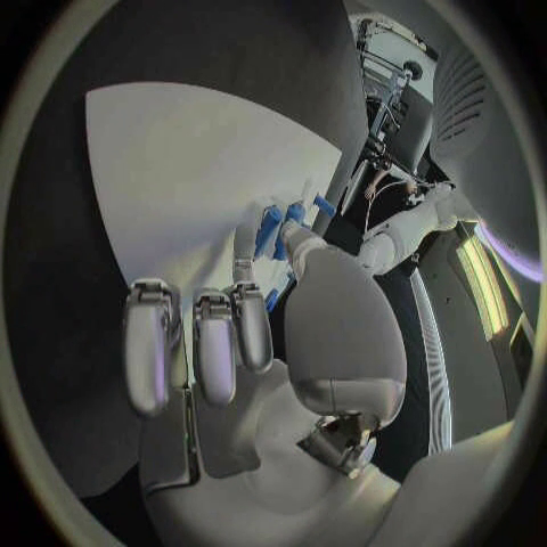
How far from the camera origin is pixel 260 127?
9.4 centimetres

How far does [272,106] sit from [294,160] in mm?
67

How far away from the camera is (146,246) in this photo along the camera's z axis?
0.230 ft

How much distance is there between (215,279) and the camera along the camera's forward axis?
14.8 centimetres

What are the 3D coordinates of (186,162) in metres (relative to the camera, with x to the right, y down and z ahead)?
(-0.045, -0.048, 0.068)

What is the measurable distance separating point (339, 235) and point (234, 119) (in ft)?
7.212

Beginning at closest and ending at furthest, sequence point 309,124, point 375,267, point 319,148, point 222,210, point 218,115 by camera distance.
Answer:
point 218,115 < point 222,210 < point 309,124 < point 319,148 < point 375,267

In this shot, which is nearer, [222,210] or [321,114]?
[222,210]

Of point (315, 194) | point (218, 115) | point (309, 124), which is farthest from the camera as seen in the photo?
point (315, 194)

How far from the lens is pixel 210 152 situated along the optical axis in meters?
0.076

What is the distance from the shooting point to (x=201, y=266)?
0.119m

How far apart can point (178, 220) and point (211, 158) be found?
0.118 ft

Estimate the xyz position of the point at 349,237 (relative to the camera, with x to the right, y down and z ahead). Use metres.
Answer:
(1.144, -0.403, 2.024)

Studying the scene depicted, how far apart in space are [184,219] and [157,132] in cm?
4.5

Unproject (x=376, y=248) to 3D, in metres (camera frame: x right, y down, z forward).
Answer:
(0.288, -0.051, 0.355)

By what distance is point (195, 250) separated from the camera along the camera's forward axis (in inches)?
4.16

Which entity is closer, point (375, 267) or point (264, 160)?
point (264, 160)

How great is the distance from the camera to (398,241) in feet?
1.109

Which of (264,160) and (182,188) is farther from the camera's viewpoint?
(264,160)

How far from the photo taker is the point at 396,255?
1.136 ft

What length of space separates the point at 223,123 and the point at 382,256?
1.419 ft

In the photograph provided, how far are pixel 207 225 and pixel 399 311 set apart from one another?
2228mm

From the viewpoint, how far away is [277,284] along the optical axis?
380 mm
